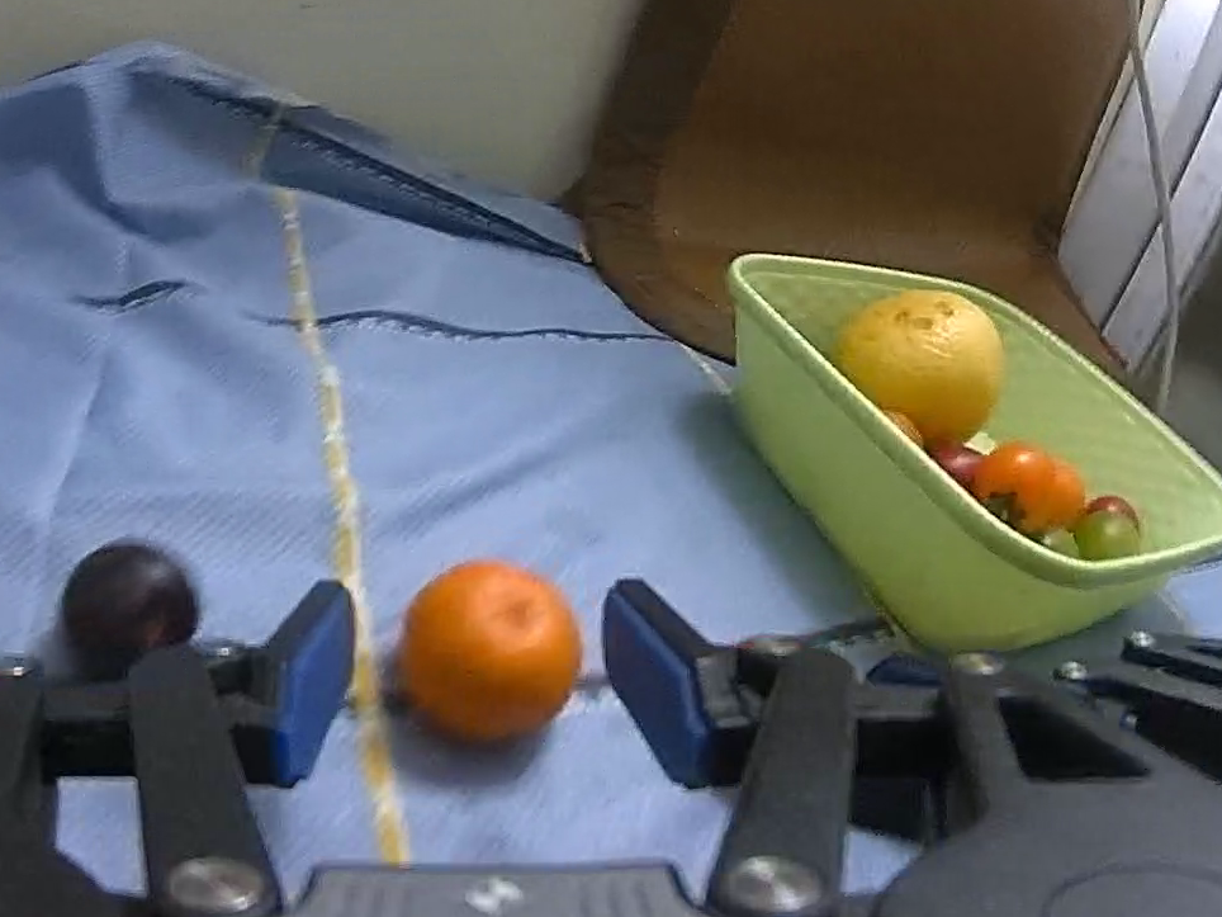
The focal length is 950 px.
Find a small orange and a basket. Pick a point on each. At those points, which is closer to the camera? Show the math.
Small orange: at (491, 648), depth ≈ 17.8 cm
Basket: at (877, 502), depth ≈ 25.2 cm
Comparison: 17.8 < 25.2
Answer: small orange
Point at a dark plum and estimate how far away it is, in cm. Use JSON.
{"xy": [129, 604], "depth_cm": 16.8}
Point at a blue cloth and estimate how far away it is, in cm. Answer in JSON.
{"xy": [117, 388], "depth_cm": 25.6}
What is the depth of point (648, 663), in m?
0.120
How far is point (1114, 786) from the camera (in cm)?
6.3
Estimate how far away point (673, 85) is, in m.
0.437
